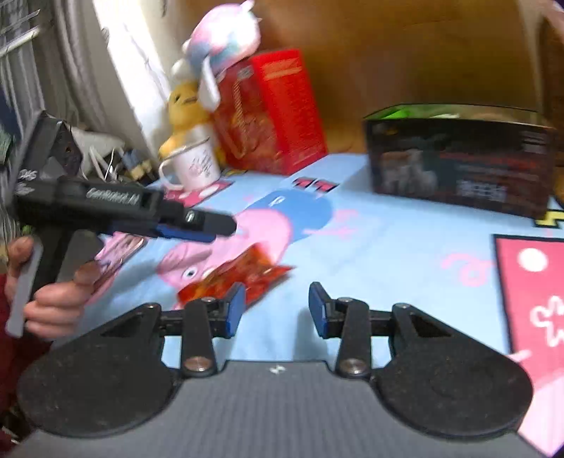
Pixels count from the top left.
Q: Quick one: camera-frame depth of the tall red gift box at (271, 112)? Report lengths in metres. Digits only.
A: 0.36
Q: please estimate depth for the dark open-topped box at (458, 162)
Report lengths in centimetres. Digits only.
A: 19
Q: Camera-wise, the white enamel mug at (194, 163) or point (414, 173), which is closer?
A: point (414, 173)
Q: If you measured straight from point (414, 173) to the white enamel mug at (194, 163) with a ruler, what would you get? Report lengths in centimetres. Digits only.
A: 38
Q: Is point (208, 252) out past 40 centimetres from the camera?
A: nope
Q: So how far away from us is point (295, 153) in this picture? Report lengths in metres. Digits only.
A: 0.40
